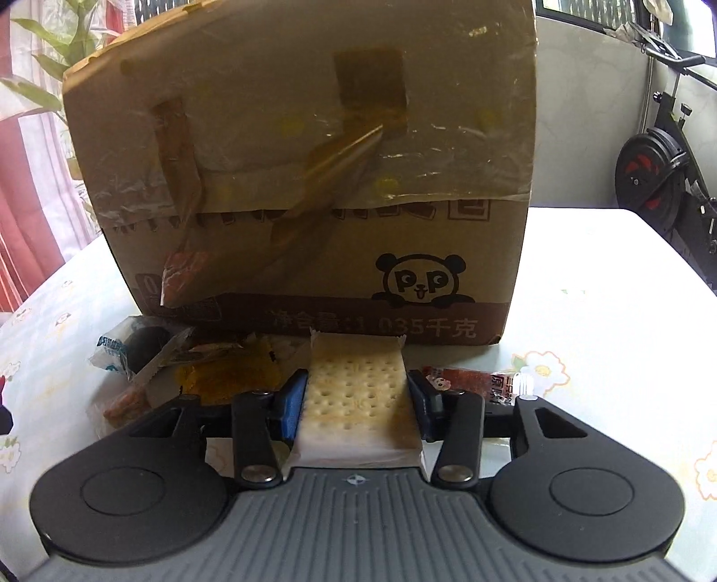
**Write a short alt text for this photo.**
A black gripper reaches toward a wrapped pack of crackers in front of a taped cardboard box on a table.

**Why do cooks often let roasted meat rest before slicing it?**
Resting helps the meat hold on to more of its juices when it is cut.

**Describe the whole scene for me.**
A cardboard box with brown tape and a panda face printed on it stands on a white floral tabletop, with several small wrapped snacks lying in front of it. The two black jaws of a gripper are on either side of a wrapped cracker pack. Behind the table there are a pinkish curtain and some green leaves on the left, and an exercise bike on the right.

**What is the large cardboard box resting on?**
It is resting on a table with a white, flower-patterned covering.

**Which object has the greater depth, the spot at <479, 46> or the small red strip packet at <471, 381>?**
The small red strip packet at <471, 381>.

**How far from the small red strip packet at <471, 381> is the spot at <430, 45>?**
16.7cm.

